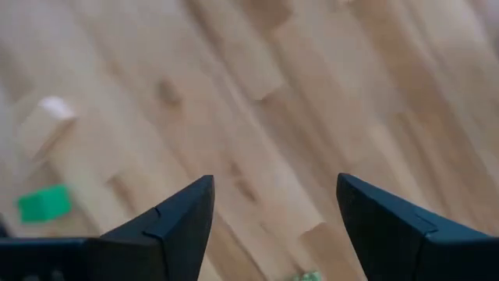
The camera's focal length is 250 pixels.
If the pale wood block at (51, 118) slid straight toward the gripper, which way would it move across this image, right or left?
right
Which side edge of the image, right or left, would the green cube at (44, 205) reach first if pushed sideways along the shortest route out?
left
